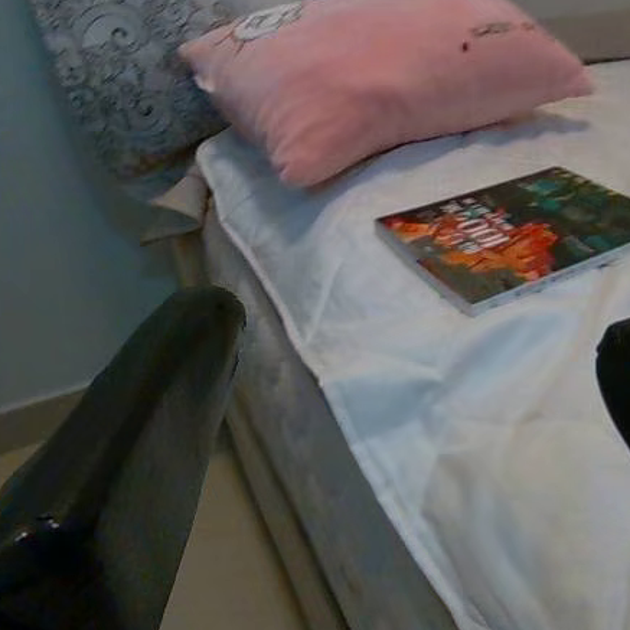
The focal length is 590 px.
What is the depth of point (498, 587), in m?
0.271
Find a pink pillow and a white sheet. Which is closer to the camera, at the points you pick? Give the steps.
Pink pillow: pixel (339, 77), depth ≈ 51.3 cm
White sheet: pixel (493, 457), depth ≈ 30.8 cm
Compare the depths: 30.8 < 51.3
Answer: white sheet
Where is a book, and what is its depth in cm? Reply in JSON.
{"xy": [493, 242], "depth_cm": 43.8}
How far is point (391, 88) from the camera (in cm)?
52.3
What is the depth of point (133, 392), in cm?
6.9
